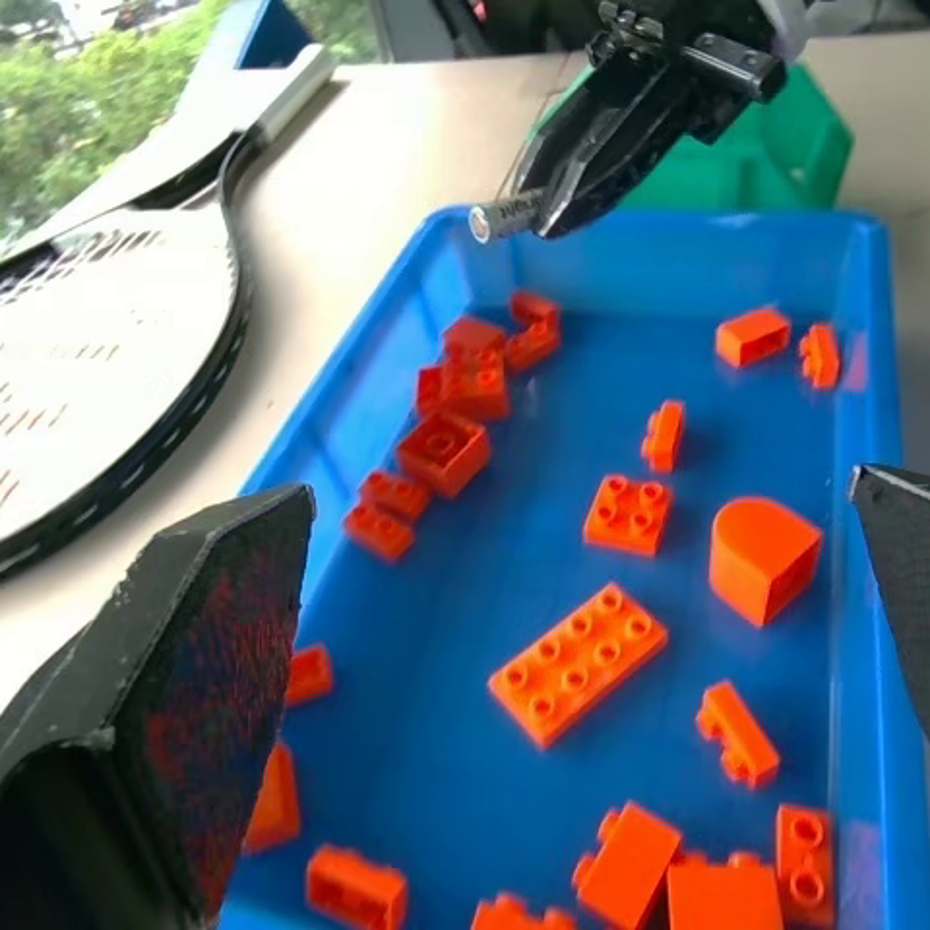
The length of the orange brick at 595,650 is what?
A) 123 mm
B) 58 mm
B
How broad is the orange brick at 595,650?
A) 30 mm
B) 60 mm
A
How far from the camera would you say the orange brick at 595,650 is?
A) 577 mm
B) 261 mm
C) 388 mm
B
